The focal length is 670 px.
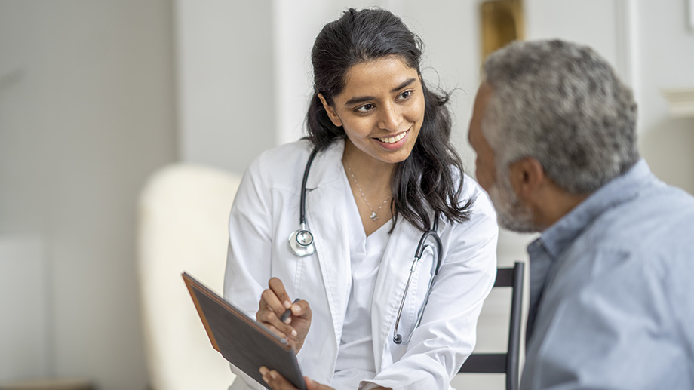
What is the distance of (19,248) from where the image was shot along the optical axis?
2.77 metres

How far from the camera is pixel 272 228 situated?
1.58 metres

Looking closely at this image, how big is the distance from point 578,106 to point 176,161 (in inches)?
82.7

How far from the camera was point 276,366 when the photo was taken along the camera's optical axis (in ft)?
3.84

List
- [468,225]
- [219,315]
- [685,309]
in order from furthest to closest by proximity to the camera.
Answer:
[468,225] > [219,315] > [685,309]

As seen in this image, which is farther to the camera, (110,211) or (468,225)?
(110,211)

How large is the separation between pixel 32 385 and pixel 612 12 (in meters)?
2.79

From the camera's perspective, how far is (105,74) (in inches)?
109

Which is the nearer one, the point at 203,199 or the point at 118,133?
the point at 203,199

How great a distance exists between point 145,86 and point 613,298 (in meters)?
2.36

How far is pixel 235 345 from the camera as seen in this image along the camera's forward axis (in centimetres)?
123

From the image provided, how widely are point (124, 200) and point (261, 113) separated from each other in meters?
0.75

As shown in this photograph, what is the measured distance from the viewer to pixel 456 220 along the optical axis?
1.52 metres

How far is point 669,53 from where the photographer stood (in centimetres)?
273

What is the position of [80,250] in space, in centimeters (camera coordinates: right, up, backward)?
(-111, -23, -280)

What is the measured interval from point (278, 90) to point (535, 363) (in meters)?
1.81

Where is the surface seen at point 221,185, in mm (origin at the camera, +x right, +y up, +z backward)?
(-403, 29, -2162)

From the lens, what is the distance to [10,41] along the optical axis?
9.21 feet

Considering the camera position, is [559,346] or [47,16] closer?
[559,346]

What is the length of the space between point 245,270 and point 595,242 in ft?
3.04

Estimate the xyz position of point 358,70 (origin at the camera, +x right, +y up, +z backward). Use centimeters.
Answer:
(3, 27, -147)

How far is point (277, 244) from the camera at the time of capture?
5.06 feet

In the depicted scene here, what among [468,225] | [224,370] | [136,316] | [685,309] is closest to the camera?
[685,309]
